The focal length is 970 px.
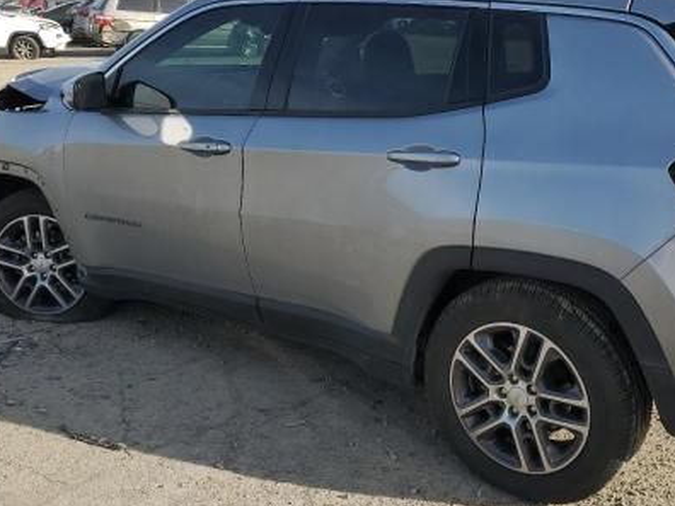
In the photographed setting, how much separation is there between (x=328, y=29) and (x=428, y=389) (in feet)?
4.88

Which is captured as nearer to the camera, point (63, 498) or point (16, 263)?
point (63, 498)

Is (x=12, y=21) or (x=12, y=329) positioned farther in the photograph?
(x=12, y=21)

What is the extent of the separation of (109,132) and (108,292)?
2.62 ft

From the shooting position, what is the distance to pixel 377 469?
3.70 m

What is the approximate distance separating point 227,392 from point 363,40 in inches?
66.1

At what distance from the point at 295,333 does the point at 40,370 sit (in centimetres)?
135

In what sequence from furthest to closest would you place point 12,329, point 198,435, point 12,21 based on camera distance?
point 12,21, point 12,329, point 198,435

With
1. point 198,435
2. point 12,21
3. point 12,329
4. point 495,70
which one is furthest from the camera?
point 12,21

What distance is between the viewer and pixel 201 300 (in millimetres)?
4393

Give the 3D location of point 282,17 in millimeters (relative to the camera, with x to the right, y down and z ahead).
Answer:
(-229, -980, 4052)

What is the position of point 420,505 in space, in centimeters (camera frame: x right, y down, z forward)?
(29, 90, 344)

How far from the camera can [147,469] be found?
373 centimetres

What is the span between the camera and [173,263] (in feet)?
14.5

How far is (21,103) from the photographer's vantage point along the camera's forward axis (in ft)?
16.8

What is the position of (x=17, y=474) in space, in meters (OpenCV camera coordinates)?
(-1.18, 0.82, 3.71)

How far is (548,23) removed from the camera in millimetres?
3252

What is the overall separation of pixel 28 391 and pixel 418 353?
6.04 ft

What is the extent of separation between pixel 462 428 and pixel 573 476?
447 millimetres

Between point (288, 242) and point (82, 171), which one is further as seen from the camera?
point (82, 171)

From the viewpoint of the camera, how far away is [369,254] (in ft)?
11.9

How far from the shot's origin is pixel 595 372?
3123 millimetres

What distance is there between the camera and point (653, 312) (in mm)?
2939
